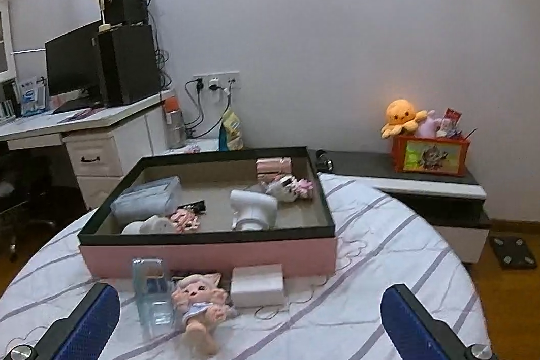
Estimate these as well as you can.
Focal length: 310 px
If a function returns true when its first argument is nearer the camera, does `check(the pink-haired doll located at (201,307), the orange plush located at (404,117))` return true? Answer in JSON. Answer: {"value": "yes"}
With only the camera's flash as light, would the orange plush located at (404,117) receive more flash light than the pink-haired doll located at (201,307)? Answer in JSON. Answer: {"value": "no"}
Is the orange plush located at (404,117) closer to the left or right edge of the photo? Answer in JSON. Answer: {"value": "right"}
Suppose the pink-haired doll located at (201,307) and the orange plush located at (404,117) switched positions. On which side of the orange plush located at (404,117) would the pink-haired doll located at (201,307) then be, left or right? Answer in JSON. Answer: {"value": "right"}
